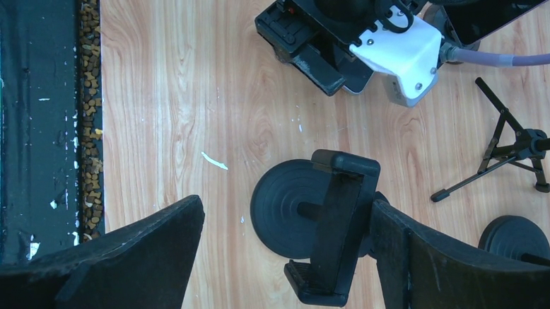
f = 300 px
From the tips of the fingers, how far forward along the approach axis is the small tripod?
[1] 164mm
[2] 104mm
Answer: [1] 164mm
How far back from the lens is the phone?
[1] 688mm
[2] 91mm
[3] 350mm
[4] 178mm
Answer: [3] 350mm
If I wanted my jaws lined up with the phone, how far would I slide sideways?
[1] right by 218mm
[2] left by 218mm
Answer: [1] right by 218mm
